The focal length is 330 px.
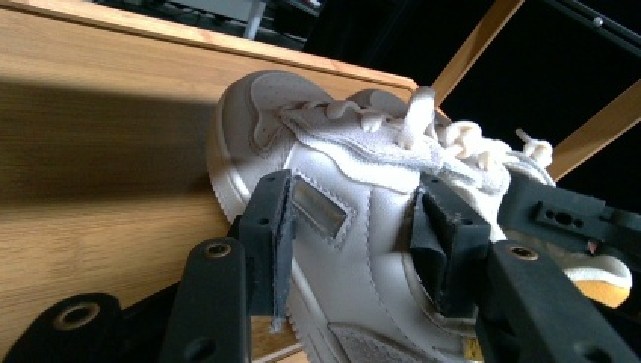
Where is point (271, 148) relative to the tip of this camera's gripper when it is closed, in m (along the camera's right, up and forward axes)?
(-0.029, 0.019, 0.011)

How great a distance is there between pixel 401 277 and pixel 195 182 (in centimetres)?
10.7

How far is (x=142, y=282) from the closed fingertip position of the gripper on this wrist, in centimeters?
7.7

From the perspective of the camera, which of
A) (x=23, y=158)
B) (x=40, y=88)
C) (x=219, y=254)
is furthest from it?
(x=40, y=88)

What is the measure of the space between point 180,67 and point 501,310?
0.694 ft

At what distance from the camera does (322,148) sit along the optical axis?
109 millimetres

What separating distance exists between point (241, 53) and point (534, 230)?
225 mm

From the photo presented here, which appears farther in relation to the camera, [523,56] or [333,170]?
[523,56]

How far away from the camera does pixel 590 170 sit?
0.942 m

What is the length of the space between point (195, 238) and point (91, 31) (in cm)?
14.9

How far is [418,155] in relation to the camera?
0.102m

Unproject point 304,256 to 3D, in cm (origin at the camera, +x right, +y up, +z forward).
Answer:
(-0.4, -2.2, 9.7)

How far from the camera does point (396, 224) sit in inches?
3.57

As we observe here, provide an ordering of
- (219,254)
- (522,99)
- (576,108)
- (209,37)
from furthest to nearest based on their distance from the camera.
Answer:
1. (522,99)
2. (576,108)
3. (209,37)
4. (219,254)

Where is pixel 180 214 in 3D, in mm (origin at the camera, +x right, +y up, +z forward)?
(-59, -14, 138)

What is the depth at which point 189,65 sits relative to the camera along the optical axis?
213mm

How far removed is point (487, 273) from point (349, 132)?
0.061 meters

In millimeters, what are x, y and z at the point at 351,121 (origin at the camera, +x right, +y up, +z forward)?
(12, 22, 121)

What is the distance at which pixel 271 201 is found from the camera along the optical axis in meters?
0.083

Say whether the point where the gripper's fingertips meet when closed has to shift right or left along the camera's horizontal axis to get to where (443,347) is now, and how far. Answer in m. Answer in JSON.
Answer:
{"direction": "right", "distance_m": 0.020}

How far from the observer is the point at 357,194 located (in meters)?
0.096

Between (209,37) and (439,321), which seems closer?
(439,321)

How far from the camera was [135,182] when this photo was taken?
0.453 feet

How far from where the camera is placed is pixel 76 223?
4.57 inches

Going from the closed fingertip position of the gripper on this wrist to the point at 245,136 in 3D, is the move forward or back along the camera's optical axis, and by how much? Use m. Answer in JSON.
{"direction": "forward", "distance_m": 0.020}

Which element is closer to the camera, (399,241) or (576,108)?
(399,241)

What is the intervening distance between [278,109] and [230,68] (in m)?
0.113
